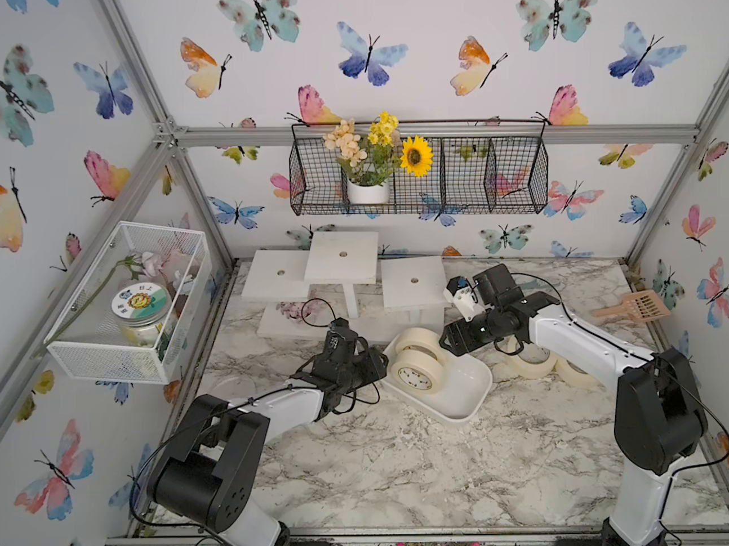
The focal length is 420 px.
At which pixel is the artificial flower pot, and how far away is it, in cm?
(368, 171), 94.7 cm
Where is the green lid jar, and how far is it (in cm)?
(139, 309), 65.5 cm
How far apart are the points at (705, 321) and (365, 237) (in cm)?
79.3
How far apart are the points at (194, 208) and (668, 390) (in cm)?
108.6
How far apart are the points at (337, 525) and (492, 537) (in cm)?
29.1
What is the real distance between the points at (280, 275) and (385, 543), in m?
0.60
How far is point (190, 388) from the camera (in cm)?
102.9
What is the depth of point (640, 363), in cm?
52.3
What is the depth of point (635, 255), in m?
1.23
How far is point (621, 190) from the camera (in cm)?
108.7
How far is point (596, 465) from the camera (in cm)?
86.6
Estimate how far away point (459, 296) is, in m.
0.85
